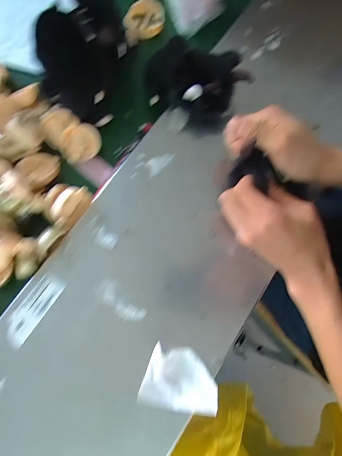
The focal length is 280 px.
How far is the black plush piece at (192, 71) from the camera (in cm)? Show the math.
Edge pixels: (149, 59), (253, 81)
Physical size ≈ 14.3 cm
Size in pixels = sqrt((253 - 149)^2 + (81 - 59)^2) = 106 px
Depth = focal length * physical size / size in pixels = 280 * 14.3 / 106 = 37.8 cm
